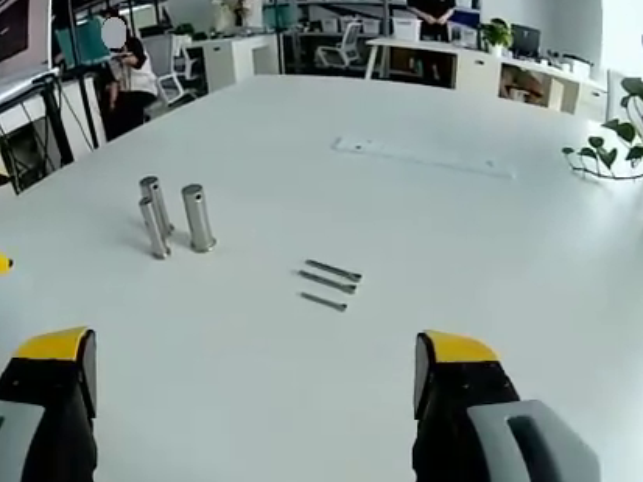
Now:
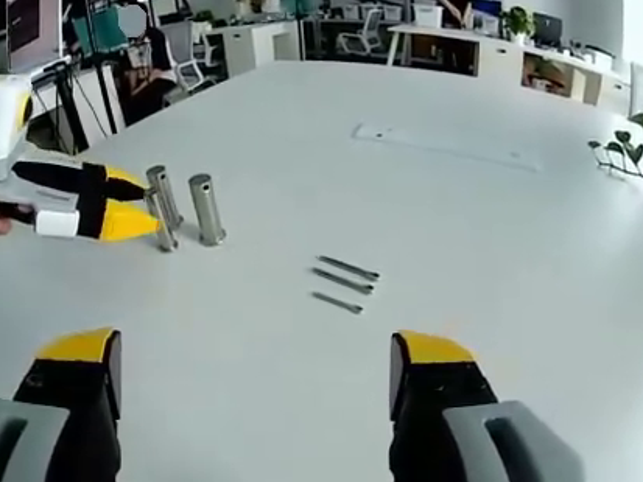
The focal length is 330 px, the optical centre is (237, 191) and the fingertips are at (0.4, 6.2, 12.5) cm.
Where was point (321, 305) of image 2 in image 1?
[307, 304]
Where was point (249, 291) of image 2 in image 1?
[240, 293]
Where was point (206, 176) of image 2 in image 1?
[198, 186]
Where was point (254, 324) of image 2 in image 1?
[246, 323]
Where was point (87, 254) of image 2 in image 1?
[81, 261]
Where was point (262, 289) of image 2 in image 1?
[252, 291]
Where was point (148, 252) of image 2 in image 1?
[142, 259]
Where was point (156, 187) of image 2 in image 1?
[149, 197]
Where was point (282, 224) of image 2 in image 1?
[269, 231]
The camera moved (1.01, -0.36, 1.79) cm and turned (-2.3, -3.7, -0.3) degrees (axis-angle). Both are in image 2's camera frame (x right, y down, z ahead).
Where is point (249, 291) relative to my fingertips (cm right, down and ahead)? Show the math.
In image 1: (240, 293)
Lens distortion: too large to triangulate
Depth ≈ 24.5 cm
Right of the camera ≈ 0.9 cm
Down from the camera ≈ 7.7 cm
Offset = (right, down, depth) - fingertips = (0.9, 7.7, 24.5) - (0.4, 6.2, 12.5) = (0.5, 1.5, 12.0) cm
Between the fingers? no
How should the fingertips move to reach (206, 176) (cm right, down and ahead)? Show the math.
In image 1: (198, 186)
Lens distortion: small
With the camera's turn undone = (198, 186) rotated by (2.3, 3.7, 0.3) degrees = (219, 173)
Disparity in x = 219 - 206 = 13 px
Pixels from centre = 219 - 237 = -18 px
Depth = (focal length · move right - pixels from centre · move ahead) / disparity = (330 · 1.01 - (-18) · 1.79) / 13 = (333.3 - (-32.22)) / 13 = 365.52 / 13 = 28.1 cm
Right of the camera = (x - centre x) · depth / focal length = (206 - 237) · 28.1 / 330 = -2.6 cm
Down from the camera = (y - centre y) · depth / focal length = (176 - 191) · 28.1 / 330 = -1.3 cm
Offset = (right, down, depth) - fingertips = (-2.6, -1.3, 28.1) - (0.4, 6.2, 12.5) = (-3.0, -7.5, 15.6) cm
Between the fingers? no
